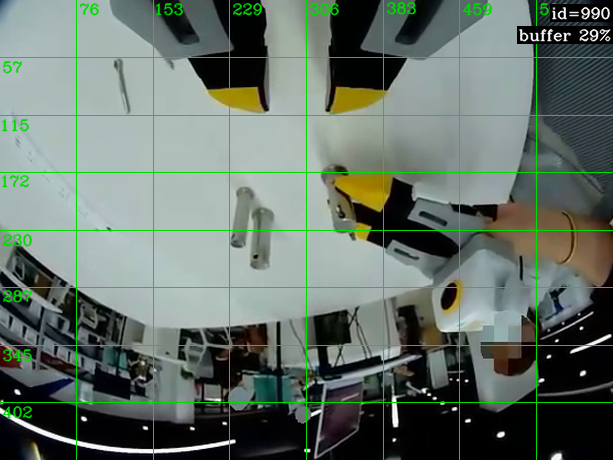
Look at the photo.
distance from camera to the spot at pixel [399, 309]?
Somewhere near 319.8 cm.

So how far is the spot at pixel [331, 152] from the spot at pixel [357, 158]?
About 2.6 cm, straight-line.

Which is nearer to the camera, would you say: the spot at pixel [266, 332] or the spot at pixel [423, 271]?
The spot at pixel [423, 271] is nearer the lens.

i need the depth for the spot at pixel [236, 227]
Roughly 19.7 cm from the viewpoint.

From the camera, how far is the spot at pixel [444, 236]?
Roughly 19.2 cm from the viewpoint.

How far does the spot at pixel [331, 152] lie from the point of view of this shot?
About 19.9 cm.

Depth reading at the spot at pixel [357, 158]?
Roughly 20.4 cm.

